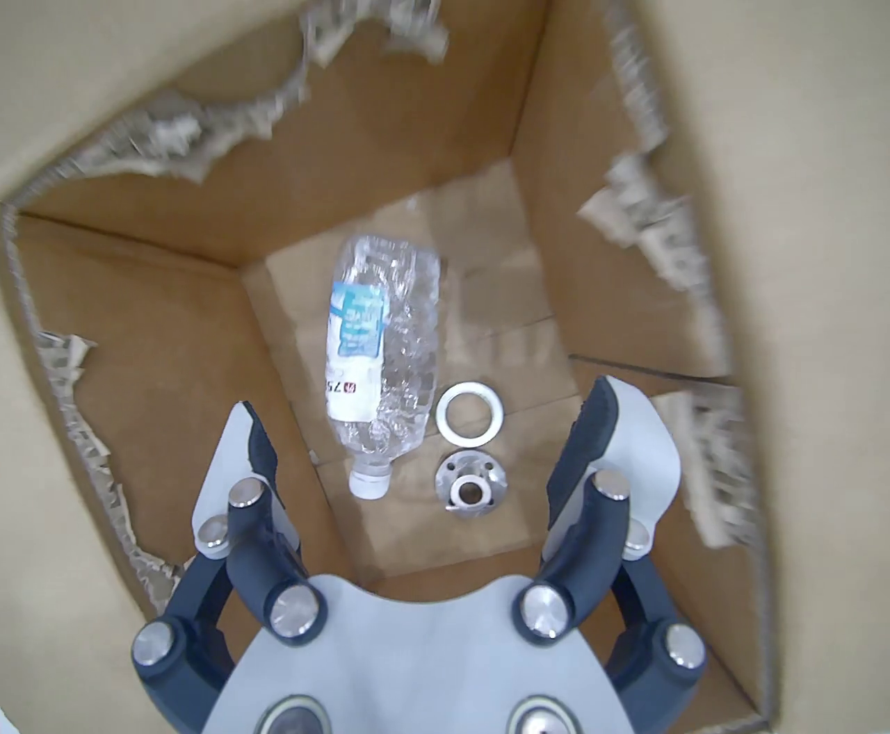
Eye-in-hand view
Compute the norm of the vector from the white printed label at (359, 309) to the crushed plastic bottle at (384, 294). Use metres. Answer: 0.021 m
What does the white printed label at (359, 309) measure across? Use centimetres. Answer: 3.5 cm
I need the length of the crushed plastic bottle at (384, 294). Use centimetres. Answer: 18.9 cm
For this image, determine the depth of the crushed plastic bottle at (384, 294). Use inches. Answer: 8.8 in
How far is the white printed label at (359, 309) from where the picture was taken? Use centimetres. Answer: 21.4 cm
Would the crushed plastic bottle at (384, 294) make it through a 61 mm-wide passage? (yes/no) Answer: No
